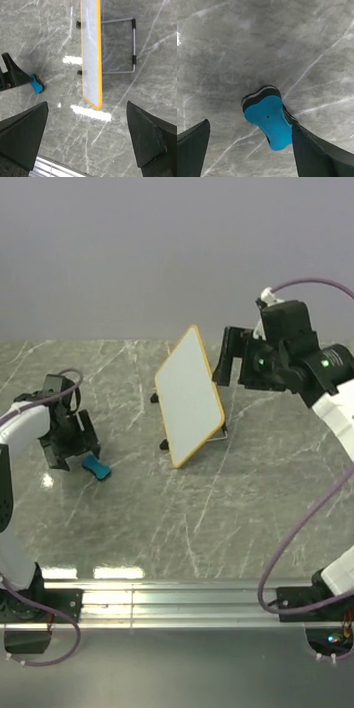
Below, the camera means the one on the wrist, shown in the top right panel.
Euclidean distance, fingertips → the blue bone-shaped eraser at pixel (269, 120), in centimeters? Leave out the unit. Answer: 2.0
